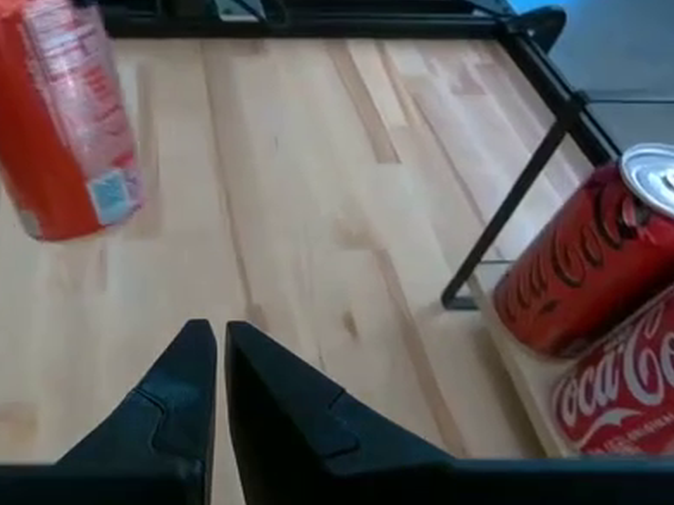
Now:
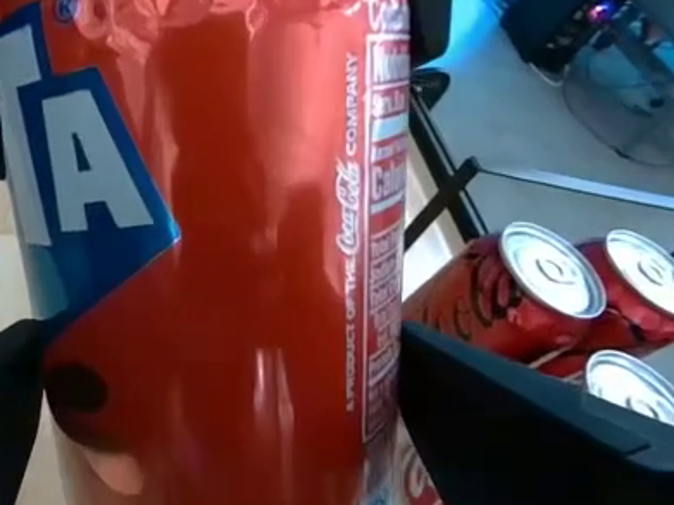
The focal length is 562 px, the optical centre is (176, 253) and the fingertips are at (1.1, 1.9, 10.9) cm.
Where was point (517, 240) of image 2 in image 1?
[641, 161]
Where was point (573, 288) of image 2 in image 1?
out of view
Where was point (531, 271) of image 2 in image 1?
[658, 188]
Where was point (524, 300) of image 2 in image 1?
[653, 217]
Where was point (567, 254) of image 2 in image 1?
out of view
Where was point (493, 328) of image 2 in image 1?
[625, 249]
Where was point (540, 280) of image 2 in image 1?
[669, 195]
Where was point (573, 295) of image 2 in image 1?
out of view
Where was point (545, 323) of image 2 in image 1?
out of view
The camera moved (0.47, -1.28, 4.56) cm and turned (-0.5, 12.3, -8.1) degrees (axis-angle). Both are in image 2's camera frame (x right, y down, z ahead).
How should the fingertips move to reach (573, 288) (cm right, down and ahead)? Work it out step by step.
In image 1: out of view, so can't triangulate
Depth by eye ≈ 25.7 cm
Right of the camera ≈ 18.4 cm
Down from the camera ≈ 1.6 cm
Offset = (right, down, depth) - fingertips = (18.4, 1.6, 25.7) - (1.1, 1.9, 10.9) = (17.3, -0.3, 14.8) cm
If I closed now, would that point be between the fingertips? no
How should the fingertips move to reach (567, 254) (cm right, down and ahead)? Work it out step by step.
In image 1: out of view, so can't triangulate
Depth by eye ≈ 27.2 cm
Right of the camera ≈ 19.3 cm
Down from the camera ≈ 0.0 cm
Offset = (right, down, depth) - fingertips = (19.3, 0.0, 27.2) - (1.1, 1.9, 10.9) = (18.2, -1.9, 16.3) cm
If I closed now, would that point be between the fingertips? no
